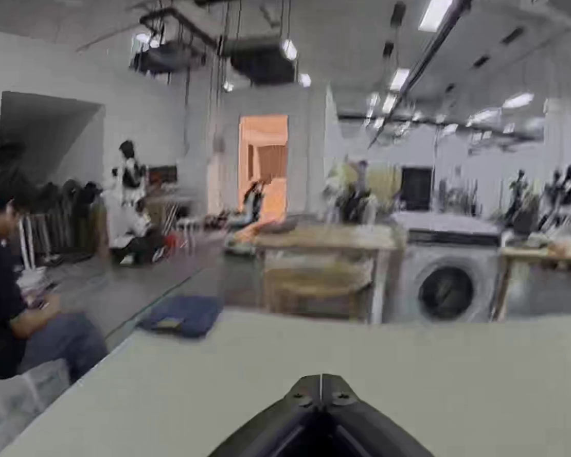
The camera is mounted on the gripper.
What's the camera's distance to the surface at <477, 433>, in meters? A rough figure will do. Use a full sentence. Looking through the camera, the surface at <477, 433> is about 0.5m away.
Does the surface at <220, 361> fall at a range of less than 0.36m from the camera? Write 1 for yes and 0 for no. 0
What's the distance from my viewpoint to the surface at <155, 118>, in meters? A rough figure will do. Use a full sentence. In this image, the depth of the surface at <155, 118> is roughly 5.4m.
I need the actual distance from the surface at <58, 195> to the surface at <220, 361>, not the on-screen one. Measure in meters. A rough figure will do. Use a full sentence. The estimated distance from the surface at <220, 361> to the surface at <58, 195> is 4.5m.
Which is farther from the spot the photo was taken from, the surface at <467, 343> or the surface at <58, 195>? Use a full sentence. Of the surface at <467, 343> and the surface at <58, 195>, the one farther from the camera is the surface at <58, 195>.
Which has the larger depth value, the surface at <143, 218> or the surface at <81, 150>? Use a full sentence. Of the surface at <143, 218> and the surface at <81, 150>, the one farther from the camera is the surface at <81, 150>.
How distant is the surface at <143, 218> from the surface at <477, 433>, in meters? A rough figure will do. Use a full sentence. The vector from the surface at <477, 433> to the surface at <143, 218> has a length of 3.9m.
